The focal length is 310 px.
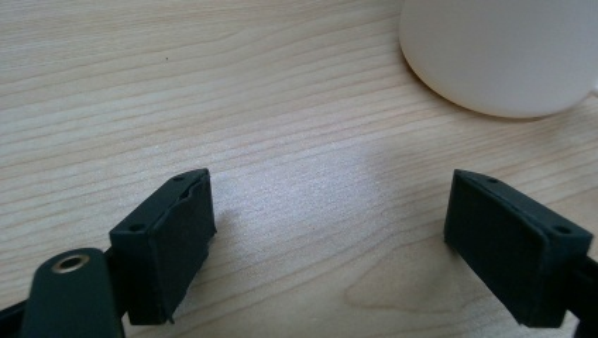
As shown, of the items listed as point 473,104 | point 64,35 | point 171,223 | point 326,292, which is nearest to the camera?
point 171,223

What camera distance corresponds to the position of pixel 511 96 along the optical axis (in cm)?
11.1

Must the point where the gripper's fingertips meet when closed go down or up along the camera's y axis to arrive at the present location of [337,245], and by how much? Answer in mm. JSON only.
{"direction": "down", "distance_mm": 18}

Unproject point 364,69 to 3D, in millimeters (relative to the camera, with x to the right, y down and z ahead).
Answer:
(30, -45, 139)

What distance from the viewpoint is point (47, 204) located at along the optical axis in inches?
4.21

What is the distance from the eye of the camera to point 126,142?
0.12 m

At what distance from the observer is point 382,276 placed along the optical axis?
0.10m

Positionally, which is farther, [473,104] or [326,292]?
[473,104]

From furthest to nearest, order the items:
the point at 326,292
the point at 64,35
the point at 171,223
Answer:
the point at 64,35 > the point at 326,292 > the point at 171,223

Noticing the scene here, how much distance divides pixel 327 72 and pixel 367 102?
0.077 feet

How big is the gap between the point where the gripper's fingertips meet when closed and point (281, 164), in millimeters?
19

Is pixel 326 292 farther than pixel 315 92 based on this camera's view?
No

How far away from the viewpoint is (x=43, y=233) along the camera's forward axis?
10.2cm

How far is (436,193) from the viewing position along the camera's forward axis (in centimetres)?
11.0

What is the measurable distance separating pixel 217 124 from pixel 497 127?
0.11 metres

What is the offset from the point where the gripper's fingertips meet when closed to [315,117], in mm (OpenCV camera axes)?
(-3, -29, 12)

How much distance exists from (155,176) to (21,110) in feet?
0.23

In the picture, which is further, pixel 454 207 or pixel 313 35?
pixel 313 35

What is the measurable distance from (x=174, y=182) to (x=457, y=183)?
7.5 cm

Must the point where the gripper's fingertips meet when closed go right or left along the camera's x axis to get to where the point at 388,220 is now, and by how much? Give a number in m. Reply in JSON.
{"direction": "right", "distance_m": 0.021}

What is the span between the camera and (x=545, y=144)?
11.9 cm

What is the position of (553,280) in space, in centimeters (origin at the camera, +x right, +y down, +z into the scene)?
(5.0, 2.2, 5.9)

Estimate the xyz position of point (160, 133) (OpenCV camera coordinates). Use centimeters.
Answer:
(-5.5, -1.4, 12.1)

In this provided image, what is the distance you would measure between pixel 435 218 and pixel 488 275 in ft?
0.11

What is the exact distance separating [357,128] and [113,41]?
125mm

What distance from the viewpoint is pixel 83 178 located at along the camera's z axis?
112 millimetres

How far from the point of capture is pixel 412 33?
12.6 centimetres
